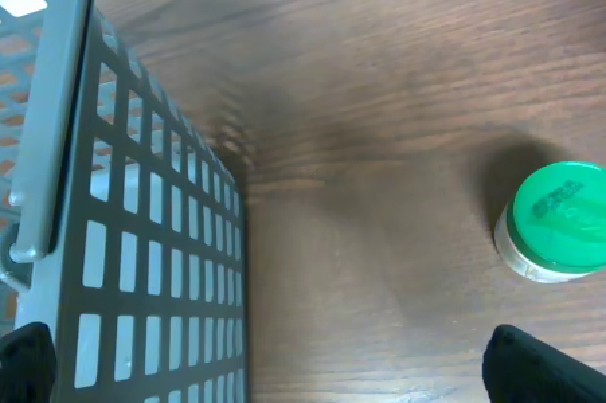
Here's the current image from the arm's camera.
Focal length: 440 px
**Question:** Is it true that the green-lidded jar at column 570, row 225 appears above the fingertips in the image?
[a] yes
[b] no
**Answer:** [a]

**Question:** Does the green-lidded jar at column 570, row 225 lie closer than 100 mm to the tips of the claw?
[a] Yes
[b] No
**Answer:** [b]

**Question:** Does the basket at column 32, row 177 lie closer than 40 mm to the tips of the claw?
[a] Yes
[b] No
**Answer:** [b]

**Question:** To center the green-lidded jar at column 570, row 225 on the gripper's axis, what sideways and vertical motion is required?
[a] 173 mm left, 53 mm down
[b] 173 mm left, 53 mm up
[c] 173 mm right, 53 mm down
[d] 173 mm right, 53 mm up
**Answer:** [c]

